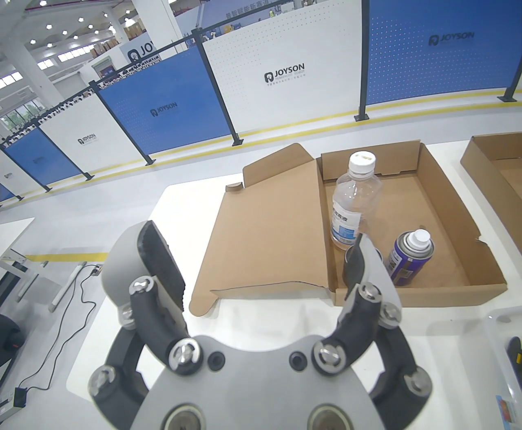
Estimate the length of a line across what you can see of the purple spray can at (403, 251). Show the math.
Physical size: about 4.5 cm
Edges: (393, 243), (422, 267)
Size in pixels = sqrt((422 - 393)^2 + (267 - 243)^2) = 38 px
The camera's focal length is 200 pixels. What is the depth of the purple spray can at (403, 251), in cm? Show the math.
Depth = focal length * physical size / size in pixels = 200 * 4.5 / 38 = 23.7 cm
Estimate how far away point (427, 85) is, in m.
1.771
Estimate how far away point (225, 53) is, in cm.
181.9
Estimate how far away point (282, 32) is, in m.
1.639
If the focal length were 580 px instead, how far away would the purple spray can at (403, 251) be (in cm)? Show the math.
Depth = focal length * physical size / size in pixels = 580 * 4.5 / 38 = 68.7 cm
